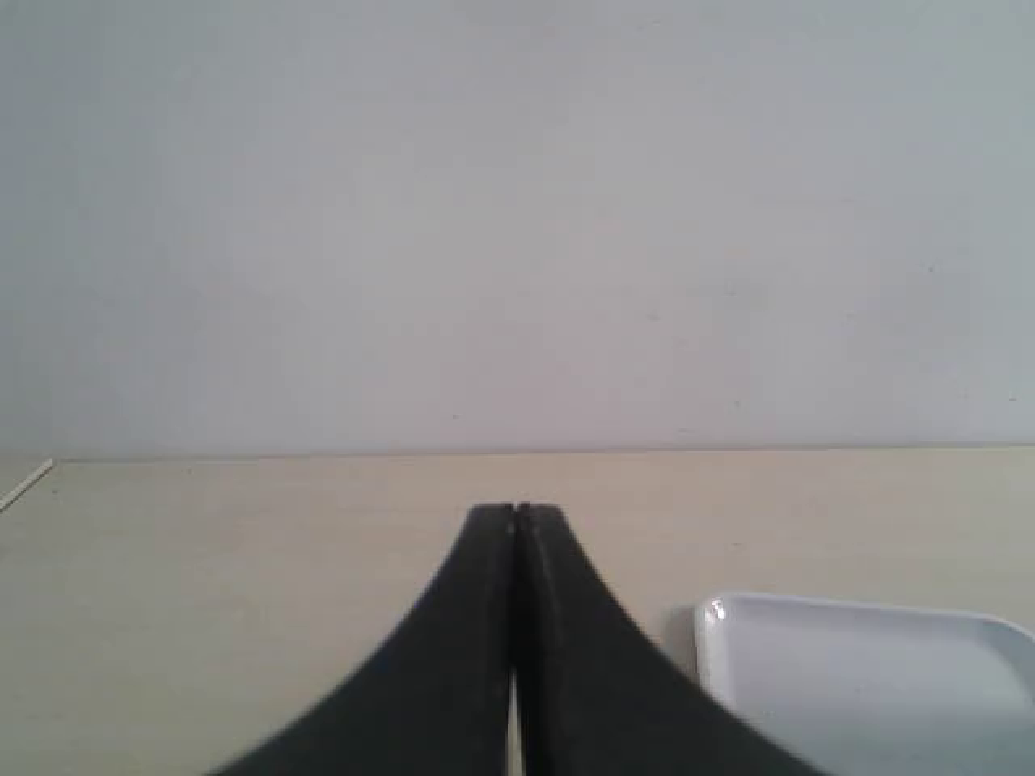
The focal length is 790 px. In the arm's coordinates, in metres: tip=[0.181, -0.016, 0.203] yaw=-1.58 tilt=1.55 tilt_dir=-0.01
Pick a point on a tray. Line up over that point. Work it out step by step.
Tray: pixel (859, 678)
Spot straight below the gripper: below the picture
Offset right in the picture ≈ 0.183 m
Offset up in the picture ≈ 0.245 m
Picture right, in the arm's axes = (cos(yaw), sin(yaw)) = (cos(-1.58), sin(-1.58)) = (-0.009, -1.000)
Picture up, in the arm's axes = (-sin(yaw), cos(yaw)) = (1.000, -0.009)
Move = offset right × picture right + offset up × picture up = 0.183 × (-0.009, -1.000) + 0.245 × (1.000, -0.009) = (0.243, -0.185) m
New position = tip + move = (0.181, -0.016) + (0.243, -0.185) = (0.424, -0.201) m
Length of the move = √(0.243² + (-0.185)²) = 0.305 m
Lined up already (within 0.02 m)? 0.305 ≥ 0.02, so no
